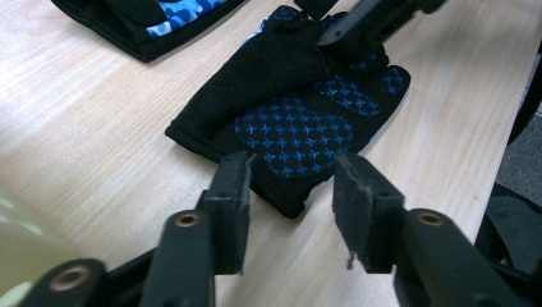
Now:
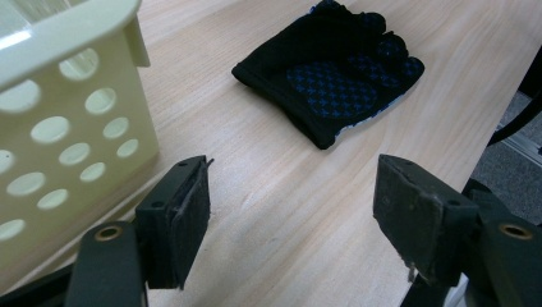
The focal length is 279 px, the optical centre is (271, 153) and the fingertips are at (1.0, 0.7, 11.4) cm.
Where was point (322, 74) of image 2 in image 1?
[280, 114]
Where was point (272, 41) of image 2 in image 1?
[213, 82]
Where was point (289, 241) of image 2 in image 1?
out of view
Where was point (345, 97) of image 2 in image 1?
[313, 143]
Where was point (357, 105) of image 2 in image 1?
[328, 152]
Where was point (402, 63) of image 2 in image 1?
[381, 77]
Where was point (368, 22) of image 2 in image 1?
[335, 29]
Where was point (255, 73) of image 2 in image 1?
[192, 135]
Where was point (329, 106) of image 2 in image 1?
[292, 161]
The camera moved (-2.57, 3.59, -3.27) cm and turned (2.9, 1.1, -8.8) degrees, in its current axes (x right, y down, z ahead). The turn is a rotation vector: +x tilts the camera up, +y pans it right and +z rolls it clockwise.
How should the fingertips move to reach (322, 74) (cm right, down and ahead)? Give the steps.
Match in image 1: (280, 114)
Lens distortion: small
Without the rotation = (280, 114) rotated by (-2.9, -1.1, 8.8) degrees = (279, 130)
Parallax in y = 130 - 74 = 56 px
Pixels from centre = 130 - 153 = -23 px
Depth = (focal length * move down - pixels from centre * move ahead) / parallax = (279 * 3.59 - (-23) * (-3.27)) / 56 = (1001.61 - 75.21) / 56 = 926.4 / 56 = 16.5 cm
Right of the camera = (x - centre x) * depth / focal length = (322 - 271) * 16.5 / 279 = 3.0 cm
Down from the camera = (y - centre y) * depth / focal length = (74 - 153) * 16.5 / 279 = -4.7 cm
From the fingertips = (right, down, depth) - fingertips = (3.0, -4.7, 16.5) - (1.0, 0.7, 11.4) = (2.0, -5.4, 5.1) cm
Between the fingers? no
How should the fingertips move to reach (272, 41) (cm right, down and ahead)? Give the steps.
Match in image 1: (213, 82)
Lens distortion: small
Without the rotation = (213, 82) rotated by (-2.9, -1.1, 8.8) degrees = (219, 88)
Parallax in x = 219 - 272 = -53 px
Pixels from centre = 219 - 271 = -52 px
Depth = (focal length * move right - pixels from centre * move ahead) / parallax = (279 * (-2.57) - (-52) * (-3.27)) / (-53) = (-717.03 - 170.04) / (-53) = -887.07 / (-53) = 16.7 cm
Right of the camera = (x - centre x) * depth / focal length = (272 - 271) * 16.7 / 279 = 0.1 cm
Down from the camera = (y - centre y) * depth / focal length = (41 - 153) * 16.7 / 279 = -6.7 cm
From the fingertips = (right, down, depth) - fingertips = (0.1, -6.7, 16.7) - (1.0, 0.7, 11.4) = (-0.9, -7.4, 5.3) cm
Between the fingers? no
